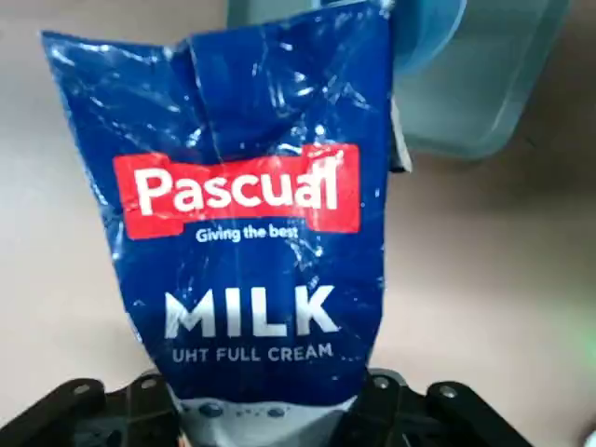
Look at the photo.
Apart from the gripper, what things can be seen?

A blue milk pack, a pale teal tray and a rounded blue item

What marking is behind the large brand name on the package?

There is a red banner-like shape behind the white brand name.

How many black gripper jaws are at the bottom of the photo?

Two

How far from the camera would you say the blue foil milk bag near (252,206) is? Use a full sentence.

In camera coordinates, the blue foil milk bag near (252,206) has a depth of 3.0 in.

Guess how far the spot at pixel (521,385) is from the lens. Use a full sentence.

The estimated depth of the spot at pixel (521,385) from the camera is 18.4 in.

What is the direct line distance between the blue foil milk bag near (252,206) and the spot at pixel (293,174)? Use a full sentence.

From the blue foil milk bag near (252,206) to the spot at pixel (293,174) it is 0.4 in.

